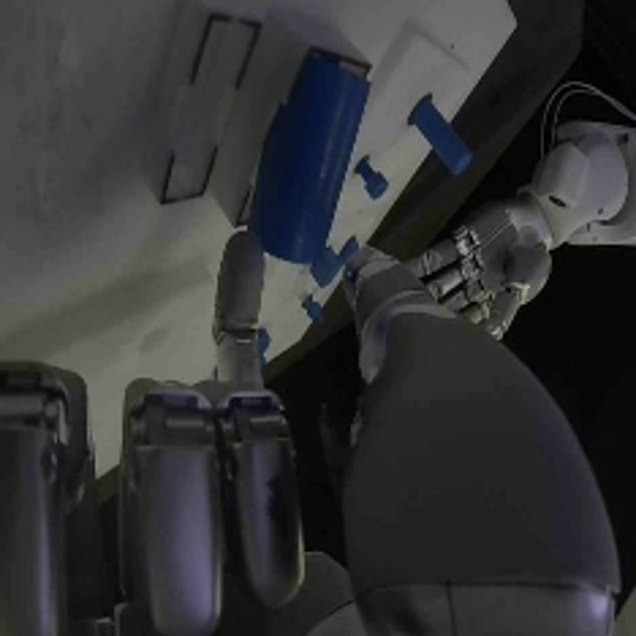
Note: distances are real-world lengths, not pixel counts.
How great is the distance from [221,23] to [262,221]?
5.8 cm

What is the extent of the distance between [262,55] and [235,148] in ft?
0.097

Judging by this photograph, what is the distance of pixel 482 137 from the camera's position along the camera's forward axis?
17.19 inches

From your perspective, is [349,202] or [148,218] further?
[349,202]

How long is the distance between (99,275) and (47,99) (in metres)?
0.070

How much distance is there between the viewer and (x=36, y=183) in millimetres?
84

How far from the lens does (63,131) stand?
0.267 ft

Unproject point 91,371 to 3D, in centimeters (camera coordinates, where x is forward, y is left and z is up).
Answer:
(14.6, 10.4, -1.8)

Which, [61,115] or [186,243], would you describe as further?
[186,243]

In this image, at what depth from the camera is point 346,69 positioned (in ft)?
0.400

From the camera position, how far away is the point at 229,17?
0.271 feet

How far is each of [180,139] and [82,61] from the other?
0.117ft

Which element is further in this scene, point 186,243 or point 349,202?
point 349,202

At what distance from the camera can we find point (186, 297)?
171mm

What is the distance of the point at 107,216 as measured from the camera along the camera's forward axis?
11.5 cm

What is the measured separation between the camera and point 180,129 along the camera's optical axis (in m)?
0.100

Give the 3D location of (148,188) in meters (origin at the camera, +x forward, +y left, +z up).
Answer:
(0.122, 0.061, 0.038)

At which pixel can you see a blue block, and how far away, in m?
(311, 156), 0.118 m
